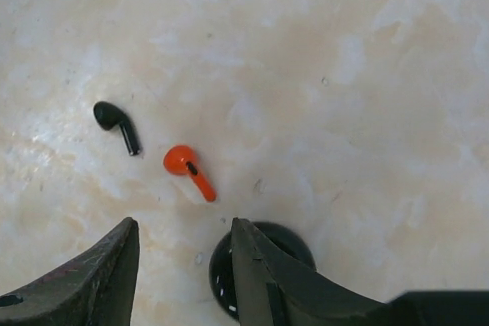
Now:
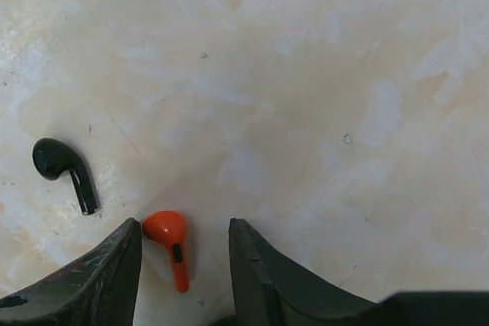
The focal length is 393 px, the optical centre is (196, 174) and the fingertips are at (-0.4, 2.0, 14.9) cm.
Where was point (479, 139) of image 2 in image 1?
[435, 69]
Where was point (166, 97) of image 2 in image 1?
[184, 67]
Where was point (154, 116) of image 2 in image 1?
[176, 81]
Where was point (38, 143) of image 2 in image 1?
[96, 105]
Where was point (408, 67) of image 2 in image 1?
[366, 22]
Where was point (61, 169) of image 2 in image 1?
[113, 123]
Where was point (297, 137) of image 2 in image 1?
[284, 84]
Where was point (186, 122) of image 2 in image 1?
[200, 83]
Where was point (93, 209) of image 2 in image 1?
[137, 151]
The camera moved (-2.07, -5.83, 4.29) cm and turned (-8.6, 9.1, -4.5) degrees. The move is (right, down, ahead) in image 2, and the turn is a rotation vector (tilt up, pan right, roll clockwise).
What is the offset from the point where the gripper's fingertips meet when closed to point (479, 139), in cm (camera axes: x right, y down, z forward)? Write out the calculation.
In image 1: (435, 69)
Lens distortion: small
Without the rotation = (435, 69) rotated by (8.6, -9.1, 4.5) degrees = (374, 31)
Parallax in y = 31 − 139 = -108 px
Pixels from centre = 31 − 174 = -143 px
Depth = (focal length × move down − pixels from centre × move ahead) ÷ parallax = (393 × (-5.83) − (-143) × 4.29) ÷ (-108) = (-2291.19 − (-613.47)) ÷ (-108) = -1677.72 ÷ (-108) = 15.5 cm
Right of the camera ≈ 11.3 cm
Down from the camera ≈ -1.4 cm
From the fingertips = (right, down, depth) − fingertips = (11.3, -1.4, 15.5) − (-0.4, 2.0, 14.9) = (11.7, -3.4, 0.6) cm
Would the fingertips close on that exact spot? no
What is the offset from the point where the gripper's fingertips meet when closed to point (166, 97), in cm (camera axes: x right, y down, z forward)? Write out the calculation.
In image 1: (184, 67)
Lens distortion: small
Without the rotation = (184, 67) rotated by (8.6, -9.1, 4.5) degrees = (130, -5)
Parallax in y = -5 − 97 = -102 px
Pixels from centre = -5 − 174 = -179 px
Depth = (focal length × move down − pixels from centre × move ahead) ÷ parallax = (393 × (-5.83) − (-179) × 4.29) ÷ (-102) = (-2291.19 − (-767.91)) ÷ (-102) = -1523.28 ÷ (-102) = 14.9 cm
Right of the camera = (x − centre x) × depth ÷ focal length = (166 − 196) × 14.9 ÷ 393 = -1.1 cm
Down from the camera = (y − centre y) × depth ÷ focal length = (97 − 174) × 14.9 ÷ 393 = -2.9 cm
From the fingertips = (right, down, depth) − fingertips = (-1.1, -2.9, 14.9) − (-0.4, 2.0, 14.9) = (-0.7, -4.9, 0.0) cm
Would the fingertips close on that exact spot? no
